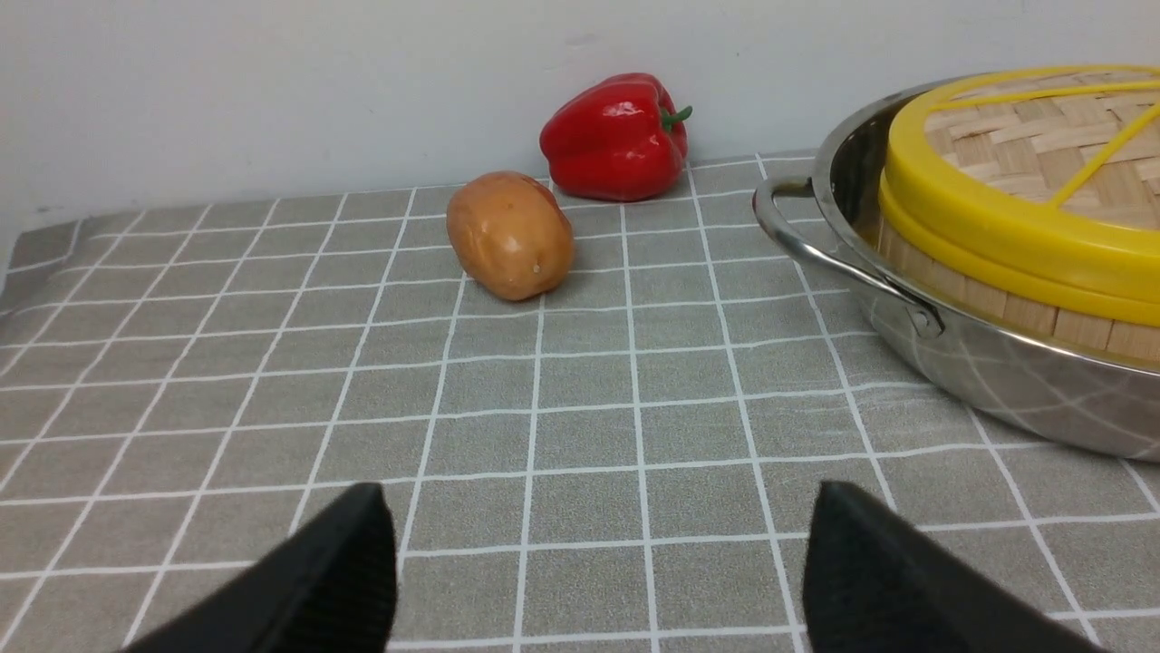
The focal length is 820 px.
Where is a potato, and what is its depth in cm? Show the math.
Location: (509, 228)
Edge pixels: (481, 176), (540, 293)
Size in the image = sqrt((540 - 481)^2 + (293 - 176)^2) = 131 px
Physical size: about 7.2 cm
Depth = focal length * physical size / size in the image = 820 * 7.2 / 131 = 45.1 cm
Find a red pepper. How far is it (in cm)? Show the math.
Location: (613, 139)
Edge pixels: (543, 128), (687, 143)
Size in the image = sqrt((687 - 543)^2 + (143 - 128)^2) = 145 px
Physical size: about 9.1 cm
Depth = focal length * physical size / size in the image = 820 * 9.1 / 145 = 51.5 cm
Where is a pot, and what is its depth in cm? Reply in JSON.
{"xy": [1065, 391], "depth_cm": 28.2}
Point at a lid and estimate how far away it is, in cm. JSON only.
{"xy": [1020, 175], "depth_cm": 30.3}
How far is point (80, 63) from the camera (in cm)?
52.1
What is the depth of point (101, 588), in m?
0.311
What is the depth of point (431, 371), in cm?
40.0
